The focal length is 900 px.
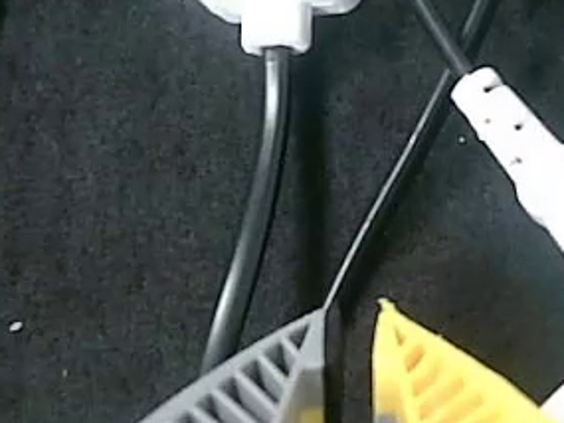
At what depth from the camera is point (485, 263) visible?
144 mm

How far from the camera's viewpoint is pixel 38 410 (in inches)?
6.66

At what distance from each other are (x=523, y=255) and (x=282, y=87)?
0.050 m

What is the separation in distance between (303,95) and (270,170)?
0.055 ft

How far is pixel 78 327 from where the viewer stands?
169mm

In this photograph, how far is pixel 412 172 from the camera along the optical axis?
0.149m

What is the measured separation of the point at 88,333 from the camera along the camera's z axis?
0.168 m

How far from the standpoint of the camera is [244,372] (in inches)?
4.46

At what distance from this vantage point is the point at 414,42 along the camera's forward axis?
15.4cm

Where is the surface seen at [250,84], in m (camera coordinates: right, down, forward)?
(-0.006, -0.023, 0.164)

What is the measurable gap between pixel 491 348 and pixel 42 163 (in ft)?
0.302

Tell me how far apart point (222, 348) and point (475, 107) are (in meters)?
0.057

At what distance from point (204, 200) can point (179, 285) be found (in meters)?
0.016

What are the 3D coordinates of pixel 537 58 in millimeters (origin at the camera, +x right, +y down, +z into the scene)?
(42, -26, 146)

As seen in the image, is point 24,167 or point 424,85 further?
point 24,167

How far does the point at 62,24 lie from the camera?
0.181 meters

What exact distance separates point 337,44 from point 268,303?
1.86 inches

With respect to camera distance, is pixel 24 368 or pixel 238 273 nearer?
pixel 238 273

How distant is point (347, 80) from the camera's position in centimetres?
15.8

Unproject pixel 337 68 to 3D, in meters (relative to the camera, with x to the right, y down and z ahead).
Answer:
(0.010, -0.025, 0.159)

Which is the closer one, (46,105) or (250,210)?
(250,210)
